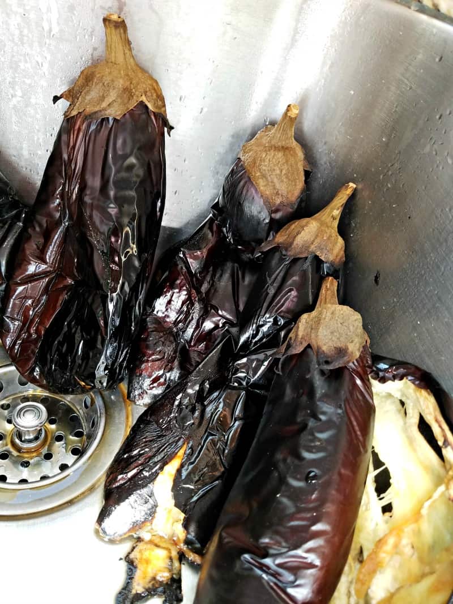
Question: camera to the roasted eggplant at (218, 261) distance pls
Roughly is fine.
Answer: around 51 centimetres

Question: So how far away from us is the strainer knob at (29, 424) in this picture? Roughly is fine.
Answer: around 46 centimetres

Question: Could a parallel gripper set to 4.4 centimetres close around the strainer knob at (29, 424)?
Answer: yes

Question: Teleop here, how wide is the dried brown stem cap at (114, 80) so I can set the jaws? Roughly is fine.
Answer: around 6 centimetres

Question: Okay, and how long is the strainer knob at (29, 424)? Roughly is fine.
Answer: around 3 centimetres

